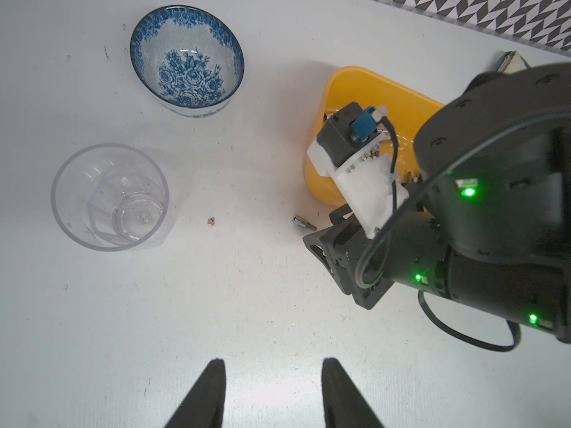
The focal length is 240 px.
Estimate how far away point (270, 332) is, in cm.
29.6
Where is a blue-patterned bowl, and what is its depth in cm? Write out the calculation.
Position in the image: (185, 51)
Edge pixels: (152, 92), (223, 23)
Apparent span = √((223 − 152)² + (92 − 23)²) = 99 px
Physical span ≈ 11.2 cm
Depth = focal length × physical span ÷ apparent span = 240 × 11.2 ÷ 99 = 27.2 cm
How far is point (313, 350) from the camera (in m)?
0.305
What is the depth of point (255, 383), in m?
0.283
